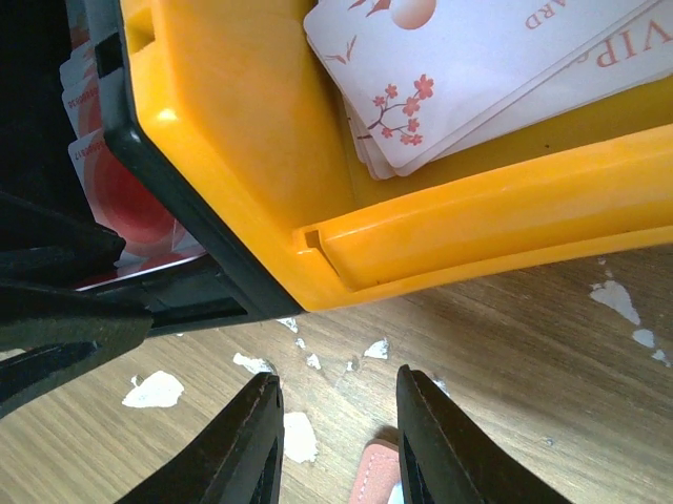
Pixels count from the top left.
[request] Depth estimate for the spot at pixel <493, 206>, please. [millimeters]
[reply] ~83 millimeters
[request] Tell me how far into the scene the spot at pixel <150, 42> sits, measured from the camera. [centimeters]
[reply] ~7.4 centimeters
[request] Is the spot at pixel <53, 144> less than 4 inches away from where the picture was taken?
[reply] no
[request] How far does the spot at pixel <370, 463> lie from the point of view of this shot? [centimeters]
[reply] ~13.8 centimeters
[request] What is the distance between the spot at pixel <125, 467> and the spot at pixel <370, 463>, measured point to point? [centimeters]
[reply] ~12.2 centimeters
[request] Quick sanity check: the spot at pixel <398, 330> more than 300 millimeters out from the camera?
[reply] no
